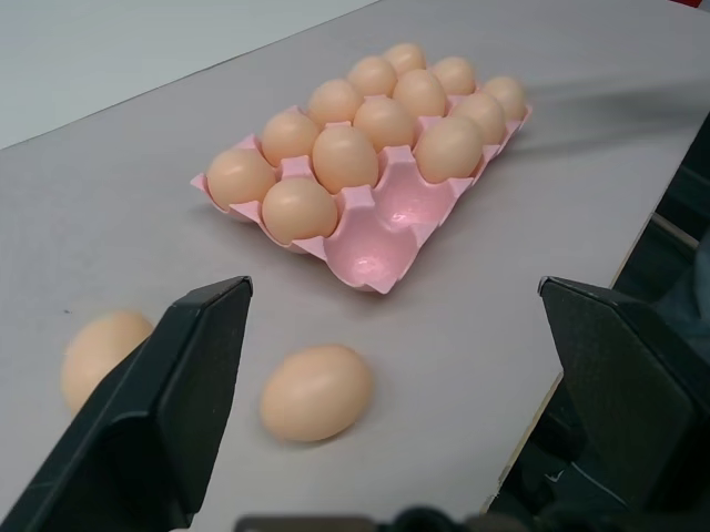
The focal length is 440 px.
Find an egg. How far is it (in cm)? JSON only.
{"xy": [318, 392], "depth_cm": 17.2}
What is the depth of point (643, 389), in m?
0.07
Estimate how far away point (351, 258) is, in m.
0.25
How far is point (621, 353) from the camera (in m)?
0.07
